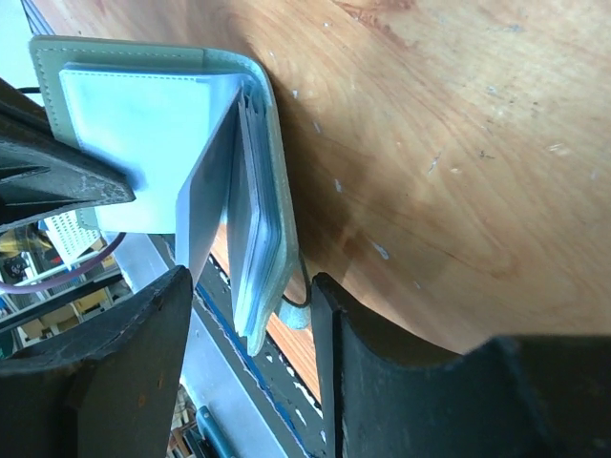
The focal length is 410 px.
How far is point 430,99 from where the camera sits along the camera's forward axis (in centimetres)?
10.0

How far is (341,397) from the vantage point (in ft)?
0.28

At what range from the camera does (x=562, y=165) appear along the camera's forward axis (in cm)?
8.3

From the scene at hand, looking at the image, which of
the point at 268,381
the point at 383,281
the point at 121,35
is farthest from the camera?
the point at 268,381

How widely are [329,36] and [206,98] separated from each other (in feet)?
0.18

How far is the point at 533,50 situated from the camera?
0.08m

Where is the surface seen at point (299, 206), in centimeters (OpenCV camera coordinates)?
(-0.3, -0.9, 16.8)

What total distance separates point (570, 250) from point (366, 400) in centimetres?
5.5

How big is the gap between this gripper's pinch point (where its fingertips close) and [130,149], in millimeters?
74

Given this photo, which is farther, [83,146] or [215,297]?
[215,297]

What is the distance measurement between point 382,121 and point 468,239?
39 millimetres

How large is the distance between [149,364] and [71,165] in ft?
0.35

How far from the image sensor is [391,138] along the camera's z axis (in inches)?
4.51

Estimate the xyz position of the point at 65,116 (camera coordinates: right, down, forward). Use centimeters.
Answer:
(-9.4, -4.4, 15.1)

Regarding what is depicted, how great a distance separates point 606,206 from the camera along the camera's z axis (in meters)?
0.08

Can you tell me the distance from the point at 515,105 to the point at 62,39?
14.0 centimetres

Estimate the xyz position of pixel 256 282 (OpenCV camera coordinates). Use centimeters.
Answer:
(-1.6, 1.8, 13.5)

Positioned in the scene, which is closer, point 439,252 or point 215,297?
point 439,252

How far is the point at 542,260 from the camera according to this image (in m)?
0.10

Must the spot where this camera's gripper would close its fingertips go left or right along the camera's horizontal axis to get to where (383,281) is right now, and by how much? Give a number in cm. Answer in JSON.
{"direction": "right", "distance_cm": 4.7}

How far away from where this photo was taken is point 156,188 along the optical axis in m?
0.18

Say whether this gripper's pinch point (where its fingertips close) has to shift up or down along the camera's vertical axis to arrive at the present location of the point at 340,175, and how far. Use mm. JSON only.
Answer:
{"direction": "up", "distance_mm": 35}

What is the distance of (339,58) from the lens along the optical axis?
118 millimetres

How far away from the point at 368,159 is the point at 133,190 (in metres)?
0.11

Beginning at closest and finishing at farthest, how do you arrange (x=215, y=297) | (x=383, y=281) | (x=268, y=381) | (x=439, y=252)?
1. (x=439, y=252)
2. (x=383, y=281)
3. (x=268, y=381)
4. (x=215, y=297)

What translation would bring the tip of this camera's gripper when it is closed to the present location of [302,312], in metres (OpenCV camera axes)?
(0.019, 0.021, 0.041)

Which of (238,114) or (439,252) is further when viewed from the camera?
(238,114)
